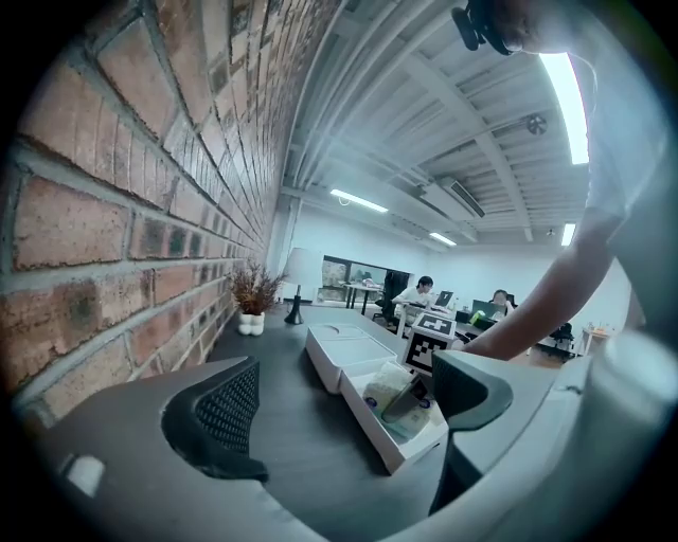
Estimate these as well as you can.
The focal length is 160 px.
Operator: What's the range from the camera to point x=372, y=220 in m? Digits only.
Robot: 3.81
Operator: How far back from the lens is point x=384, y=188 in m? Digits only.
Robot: 2.89
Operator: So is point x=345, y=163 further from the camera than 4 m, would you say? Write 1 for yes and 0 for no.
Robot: 0
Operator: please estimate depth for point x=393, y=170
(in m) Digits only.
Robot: 2.08
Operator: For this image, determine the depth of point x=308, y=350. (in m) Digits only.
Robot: 0.49
